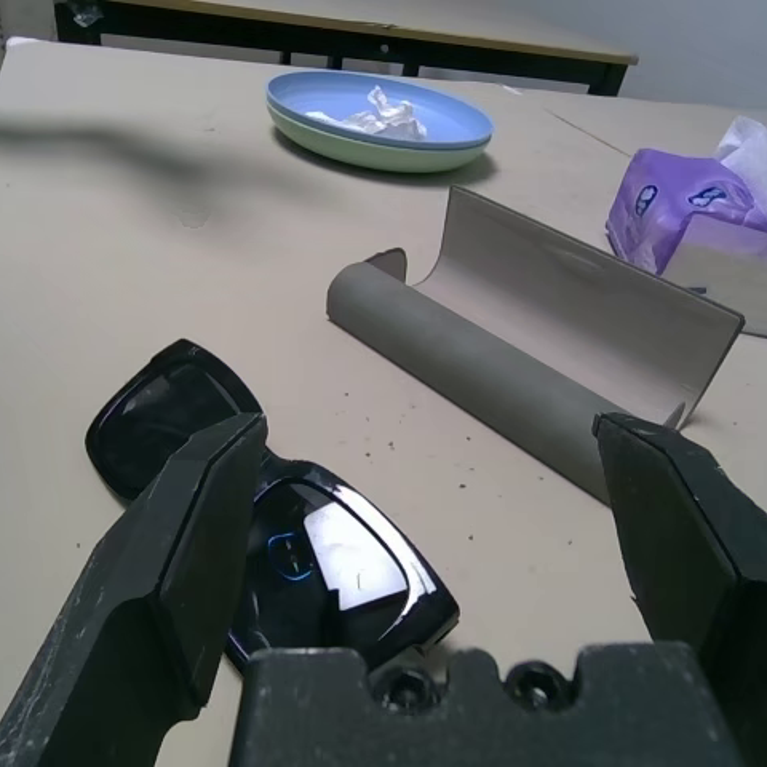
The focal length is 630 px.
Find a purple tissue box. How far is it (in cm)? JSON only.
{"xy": [687, 222], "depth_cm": 33.3}
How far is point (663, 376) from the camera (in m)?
0.283
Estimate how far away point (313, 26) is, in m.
1.138
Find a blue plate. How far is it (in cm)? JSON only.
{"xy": [457, 127], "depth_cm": 56.0}
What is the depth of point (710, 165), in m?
0.387
